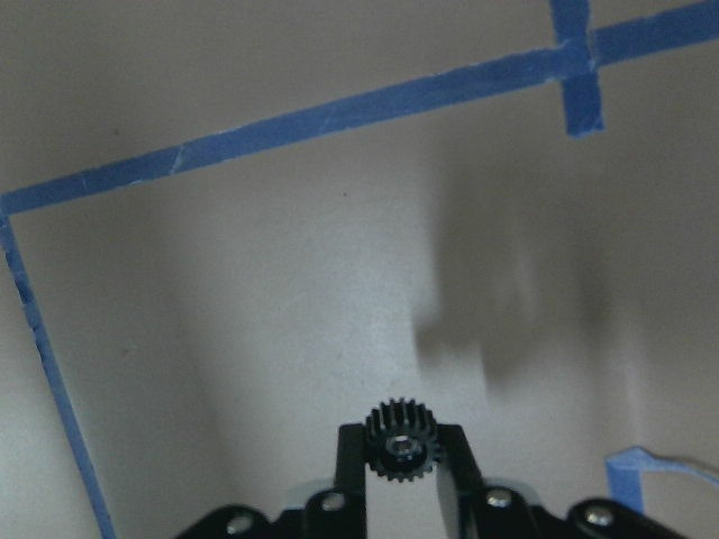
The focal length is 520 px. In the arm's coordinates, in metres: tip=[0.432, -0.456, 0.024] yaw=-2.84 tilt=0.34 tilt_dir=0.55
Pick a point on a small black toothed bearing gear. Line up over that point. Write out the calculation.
Small black toothed bearing gear: at (402, 444)
Spot straight below the gripper: (400, 457)
Offset right in the image ~ 0.004 m
Offset up in the image ~ 0.011 m
Image right, in the arm's axes = (cos(yaw), sin(yaw)) = (cos(-2.84), sin(-2.84)) = (-0.955, -0.297)
Image up, in the arm's axes = (-sin(yaw), cos(yaw)) = (0.297, -0.955)
Move = offset right * image right + offset up * image up = 0.004 * (-0.955, -0.297) + 0.011 * (0.297, -0.955) = (-0.001, -0.012) m
Target = tip + move = (0.432, -0.456) + (-0.001, -0.012) = (0.431, -0.468) m
Distance to move = sqrt((-0.001)**2 + (-0.012)**2) = 0.012 m
Lined up already (within 0.02 m)? 0.012 < 0.02, so yes
